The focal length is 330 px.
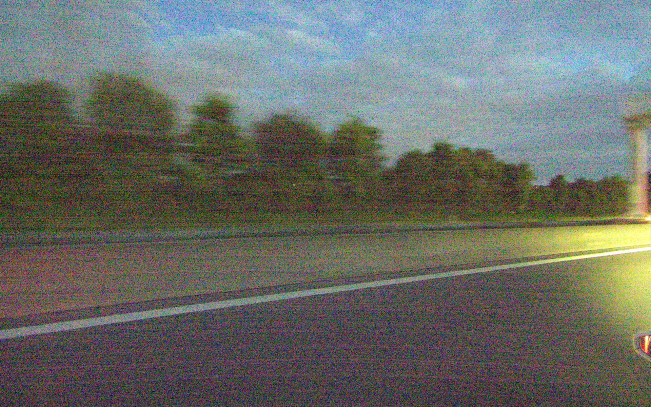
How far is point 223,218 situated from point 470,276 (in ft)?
80.4

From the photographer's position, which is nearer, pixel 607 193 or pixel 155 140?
pixel 155 140

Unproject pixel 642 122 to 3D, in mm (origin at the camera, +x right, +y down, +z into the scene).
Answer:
(17093, -4369, 18128)

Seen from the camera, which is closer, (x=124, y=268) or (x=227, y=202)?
(x=124, y=268)

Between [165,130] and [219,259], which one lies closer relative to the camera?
[219,259]

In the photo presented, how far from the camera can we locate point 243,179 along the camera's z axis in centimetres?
3086

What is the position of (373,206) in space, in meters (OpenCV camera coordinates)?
(5.13, 0.06, 37.70)

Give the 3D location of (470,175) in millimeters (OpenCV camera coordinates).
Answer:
(18217, -3688, 42570)

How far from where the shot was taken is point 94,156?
938 inches

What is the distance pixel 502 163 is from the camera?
5334 centimetres

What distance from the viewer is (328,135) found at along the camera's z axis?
106 feet

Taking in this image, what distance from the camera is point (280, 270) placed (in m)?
5.96

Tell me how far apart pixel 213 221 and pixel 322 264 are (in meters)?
23.6

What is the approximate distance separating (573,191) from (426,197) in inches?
1576

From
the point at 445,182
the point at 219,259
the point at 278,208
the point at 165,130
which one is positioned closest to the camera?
the point at 219,259

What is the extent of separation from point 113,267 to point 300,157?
27997 millimetres

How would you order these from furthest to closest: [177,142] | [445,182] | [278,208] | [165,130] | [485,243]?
1. [445,182]
2. [278,208]
3. [177,142]
4. [165,130]
5. [485,243]

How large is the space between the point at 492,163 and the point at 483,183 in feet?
9.84

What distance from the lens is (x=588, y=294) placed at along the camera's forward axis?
566cm

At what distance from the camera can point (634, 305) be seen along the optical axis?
509 centimetres

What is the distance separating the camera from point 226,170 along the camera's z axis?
3122 cm

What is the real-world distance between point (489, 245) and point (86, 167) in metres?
27.9

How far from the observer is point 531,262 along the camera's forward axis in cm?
864
